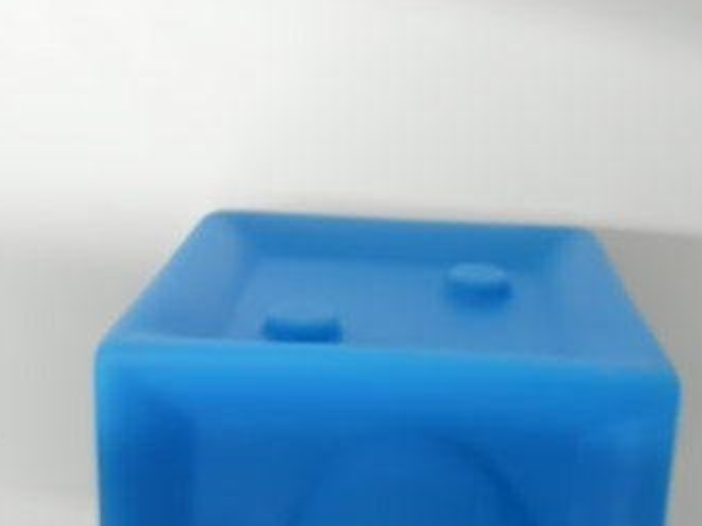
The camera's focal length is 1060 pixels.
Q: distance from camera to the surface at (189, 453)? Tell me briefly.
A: The surface at (189, 453) appears at a camera distance of 100 millimeters.
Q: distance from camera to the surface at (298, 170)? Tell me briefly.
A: The surface at (298, 170) appears at a camera distance of 144 millimeters.
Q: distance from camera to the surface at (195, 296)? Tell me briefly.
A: The surface at (195, 296) appears at a camera distance of 116 millimeters.
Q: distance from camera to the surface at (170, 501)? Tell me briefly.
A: The surface at (170, 501) appears at a camera distance of 101 millimeters.
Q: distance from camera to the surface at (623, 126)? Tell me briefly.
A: The surface at (623, 126) appears at a camera distance of 140 millimeters.
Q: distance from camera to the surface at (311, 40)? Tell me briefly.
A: The surface at (311, 40) appears at a camera distance of 139 millimeters.
